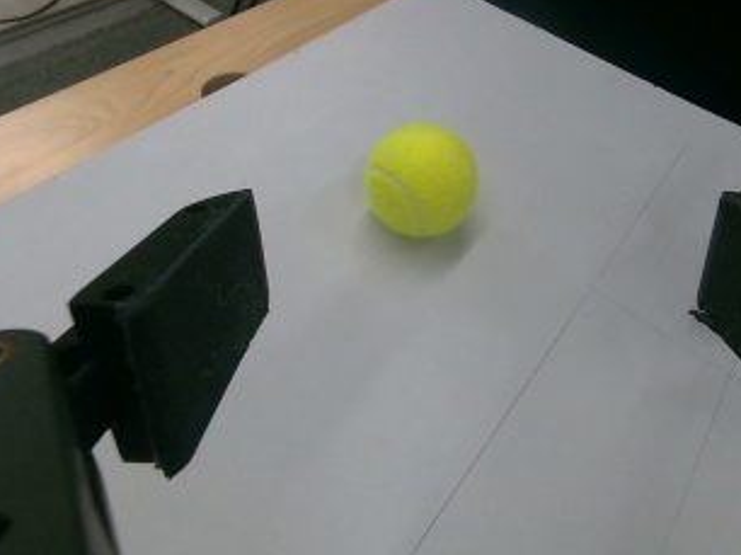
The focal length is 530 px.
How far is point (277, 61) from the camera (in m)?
0.42
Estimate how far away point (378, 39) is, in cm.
46.1
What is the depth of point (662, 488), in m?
0.26
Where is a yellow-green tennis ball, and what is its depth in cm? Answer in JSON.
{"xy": [422, 175], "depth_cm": 28.4}
